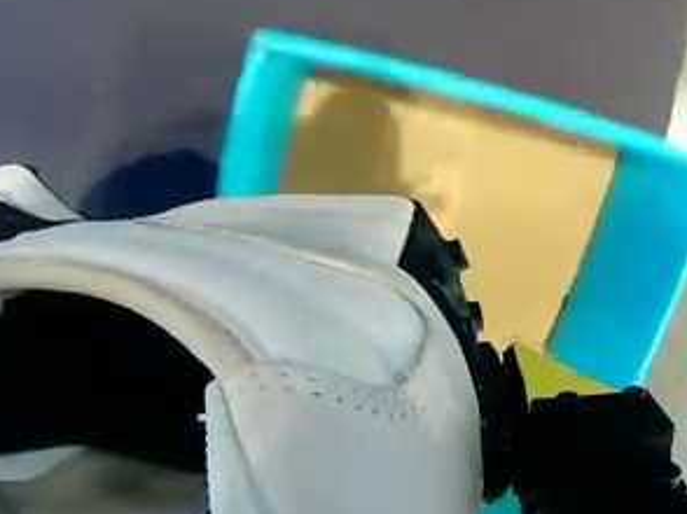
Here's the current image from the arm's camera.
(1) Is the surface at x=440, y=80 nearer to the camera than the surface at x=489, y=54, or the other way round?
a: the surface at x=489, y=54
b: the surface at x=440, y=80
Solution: b
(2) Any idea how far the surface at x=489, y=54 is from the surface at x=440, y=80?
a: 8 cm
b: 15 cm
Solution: b
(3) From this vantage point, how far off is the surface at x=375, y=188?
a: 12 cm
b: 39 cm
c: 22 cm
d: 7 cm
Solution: b
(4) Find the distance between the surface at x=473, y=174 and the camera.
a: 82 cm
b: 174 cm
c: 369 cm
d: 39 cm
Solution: d
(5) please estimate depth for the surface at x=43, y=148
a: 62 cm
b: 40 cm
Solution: b
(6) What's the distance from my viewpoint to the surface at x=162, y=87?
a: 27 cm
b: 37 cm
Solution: b
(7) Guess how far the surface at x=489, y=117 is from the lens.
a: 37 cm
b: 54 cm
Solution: a
